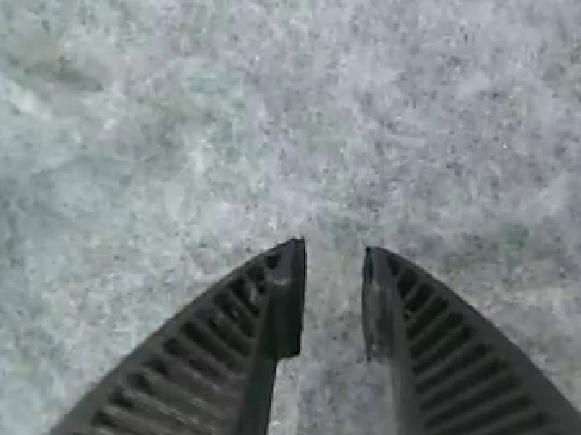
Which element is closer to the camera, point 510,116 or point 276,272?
point 276,272

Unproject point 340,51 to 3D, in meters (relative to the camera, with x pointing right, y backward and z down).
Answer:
(0.010, -0.145, -0.033)

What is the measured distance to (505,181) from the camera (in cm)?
14.2

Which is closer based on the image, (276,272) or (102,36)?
(276,272)

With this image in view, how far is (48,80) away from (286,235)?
2.14 inches

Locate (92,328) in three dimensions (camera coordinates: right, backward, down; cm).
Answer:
(-3.7, -14.8, 2.1)

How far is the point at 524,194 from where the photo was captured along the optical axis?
14.2cm

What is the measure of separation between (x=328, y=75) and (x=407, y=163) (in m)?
0.02

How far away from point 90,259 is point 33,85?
35 millimetres

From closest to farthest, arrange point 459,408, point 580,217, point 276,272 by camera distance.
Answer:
point 459,408, point 276,272, point 580,217

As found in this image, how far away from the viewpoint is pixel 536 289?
142 mm

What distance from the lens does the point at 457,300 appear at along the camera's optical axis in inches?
4.50

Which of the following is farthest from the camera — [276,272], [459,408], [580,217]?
[580,217]

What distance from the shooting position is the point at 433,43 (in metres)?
0.14

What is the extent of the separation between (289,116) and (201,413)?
2.65 inches

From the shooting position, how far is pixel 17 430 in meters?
0.15

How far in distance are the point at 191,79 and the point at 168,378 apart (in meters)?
0.07

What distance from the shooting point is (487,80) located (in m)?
0.14

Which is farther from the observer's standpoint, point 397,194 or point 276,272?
point 397,194

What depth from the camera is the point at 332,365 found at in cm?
14.6

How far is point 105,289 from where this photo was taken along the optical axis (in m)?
0.15

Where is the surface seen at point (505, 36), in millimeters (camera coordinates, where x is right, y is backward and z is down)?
(43, -142, -36)
